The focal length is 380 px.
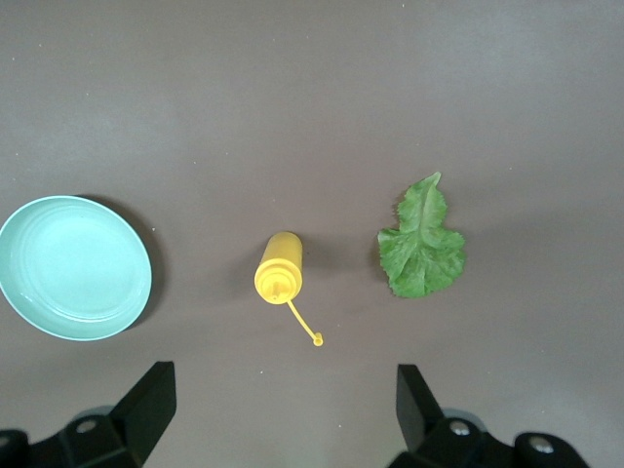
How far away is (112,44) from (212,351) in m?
0.419

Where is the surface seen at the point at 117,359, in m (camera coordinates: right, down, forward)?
(-0.286, 0.180, 0.544)

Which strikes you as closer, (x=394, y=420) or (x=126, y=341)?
(x=126, y=341)

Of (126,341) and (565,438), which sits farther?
(565,438)

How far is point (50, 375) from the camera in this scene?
54.8cm

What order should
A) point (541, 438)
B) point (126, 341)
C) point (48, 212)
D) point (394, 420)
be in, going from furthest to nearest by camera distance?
point (394, 420)
point (126, 341)
point (48, 212)
point (541, 438)

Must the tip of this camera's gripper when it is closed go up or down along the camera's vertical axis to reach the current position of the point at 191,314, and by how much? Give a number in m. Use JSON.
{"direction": "down", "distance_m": 0.051}

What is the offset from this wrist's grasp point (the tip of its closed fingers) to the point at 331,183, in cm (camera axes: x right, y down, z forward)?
(3.2, -12.7, 32.7)

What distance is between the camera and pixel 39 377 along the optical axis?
0.549 m

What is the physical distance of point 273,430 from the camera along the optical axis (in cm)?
57.9

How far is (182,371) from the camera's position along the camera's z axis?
1.811 ft

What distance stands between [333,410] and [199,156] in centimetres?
41.9

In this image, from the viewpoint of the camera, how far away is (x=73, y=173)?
0.480 m

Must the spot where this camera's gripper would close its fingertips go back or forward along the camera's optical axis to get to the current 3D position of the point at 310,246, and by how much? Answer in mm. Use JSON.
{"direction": "forward", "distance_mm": 347}

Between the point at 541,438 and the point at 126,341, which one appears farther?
the point at 126,341

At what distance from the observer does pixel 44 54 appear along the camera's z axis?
447 millimetres

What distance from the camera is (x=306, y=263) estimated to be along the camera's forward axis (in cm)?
51.6

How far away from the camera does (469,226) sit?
0.509m

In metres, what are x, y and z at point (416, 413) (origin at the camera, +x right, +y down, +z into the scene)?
(0.032, 0.056, 0.118)

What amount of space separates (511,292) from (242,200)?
1.302ft

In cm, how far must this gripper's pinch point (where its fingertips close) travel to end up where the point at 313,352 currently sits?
40.1

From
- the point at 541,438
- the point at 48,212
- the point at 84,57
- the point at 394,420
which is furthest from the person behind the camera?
the point at 394,420

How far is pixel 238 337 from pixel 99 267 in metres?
0.211

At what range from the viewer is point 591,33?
1.492ft

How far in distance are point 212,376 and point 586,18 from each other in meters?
0.679

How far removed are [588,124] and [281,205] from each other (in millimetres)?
409

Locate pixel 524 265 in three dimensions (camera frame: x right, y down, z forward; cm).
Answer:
(29.3, 4.2, 52.4)
